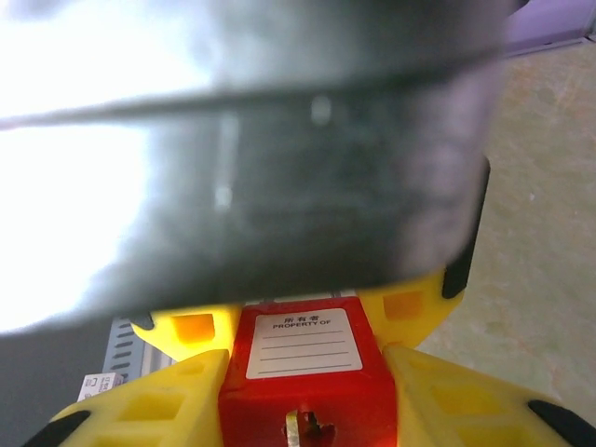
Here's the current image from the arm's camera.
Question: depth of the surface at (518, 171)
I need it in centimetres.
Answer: 45.4 cm.

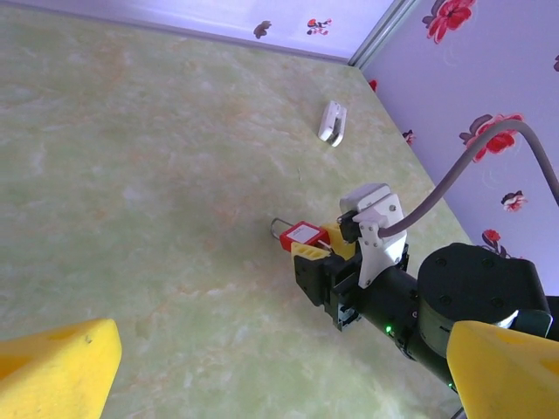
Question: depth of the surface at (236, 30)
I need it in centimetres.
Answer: 67.3 cm.

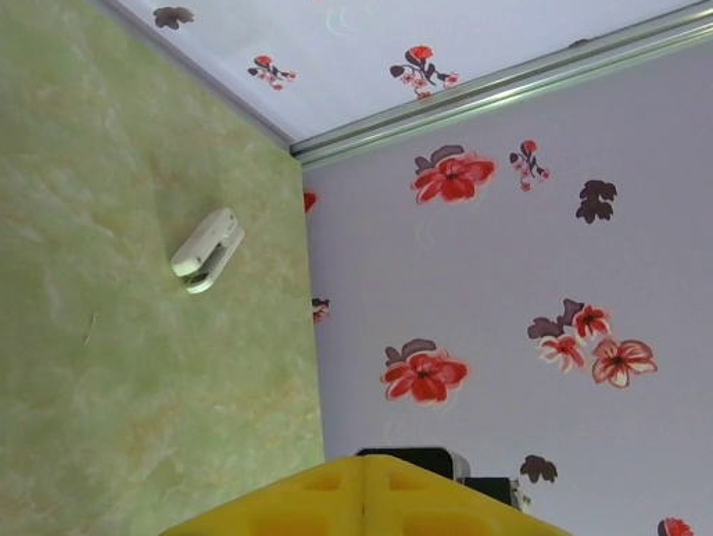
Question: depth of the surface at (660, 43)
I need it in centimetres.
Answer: 67.2 cm.

